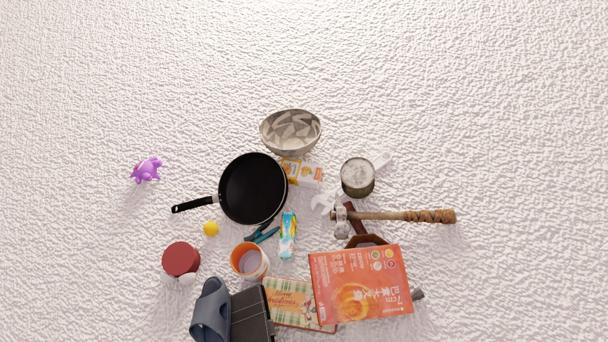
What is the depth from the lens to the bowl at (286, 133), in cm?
123.9
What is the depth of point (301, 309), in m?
1.038
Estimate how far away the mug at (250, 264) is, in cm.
109.5
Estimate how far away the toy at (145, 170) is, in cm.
128.9
